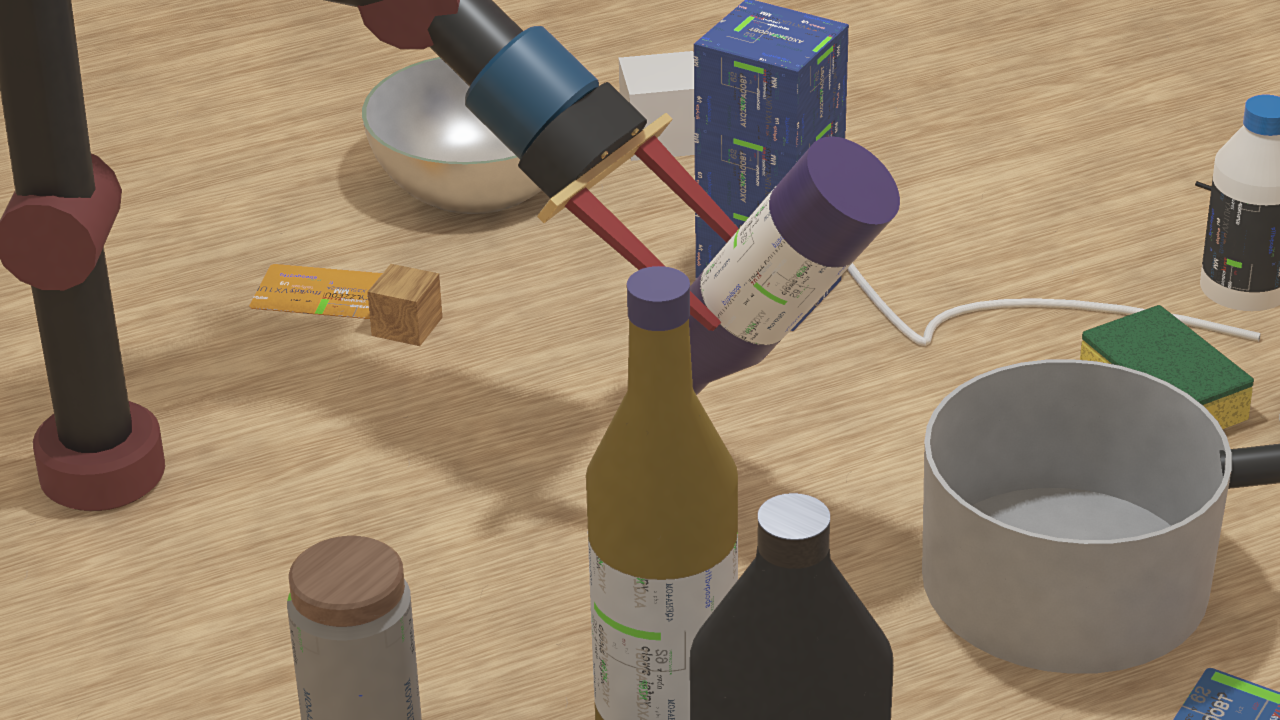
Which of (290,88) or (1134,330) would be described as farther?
(290,88)

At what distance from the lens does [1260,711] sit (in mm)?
1463

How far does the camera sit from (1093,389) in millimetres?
1578

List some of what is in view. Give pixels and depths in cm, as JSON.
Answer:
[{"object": "block", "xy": [405, 304], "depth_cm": 174.6}]

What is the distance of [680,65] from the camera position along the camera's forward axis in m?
1.95

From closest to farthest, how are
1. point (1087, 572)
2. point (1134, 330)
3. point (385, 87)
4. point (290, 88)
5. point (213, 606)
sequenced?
point (1087, 572)
point (213, 606)
point (1134, 330)
point (385, 87)
point (290, 88)

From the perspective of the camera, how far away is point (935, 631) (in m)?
1.52

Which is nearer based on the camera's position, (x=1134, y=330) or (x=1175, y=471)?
(x=1175, y=471)

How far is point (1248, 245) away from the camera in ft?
5.73

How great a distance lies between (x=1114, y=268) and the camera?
1.82m

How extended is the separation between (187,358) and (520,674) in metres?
0.39

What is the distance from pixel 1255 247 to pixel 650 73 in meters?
0.46

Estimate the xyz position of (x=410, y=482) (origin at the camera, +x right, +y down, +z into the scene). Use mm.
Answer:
(-140, 75, 1644)

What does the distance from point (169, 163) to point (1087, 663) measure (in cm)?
81.5

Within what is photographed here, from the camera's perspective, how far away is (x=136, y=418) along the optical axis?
164.4 centimetres

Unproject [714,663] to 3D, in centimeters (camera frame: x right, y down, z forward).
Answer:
(3.2, 12.9, 114.0)

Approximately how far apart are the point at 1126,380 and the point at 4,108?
657 mm

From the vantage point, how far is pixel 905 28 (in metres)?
2.10
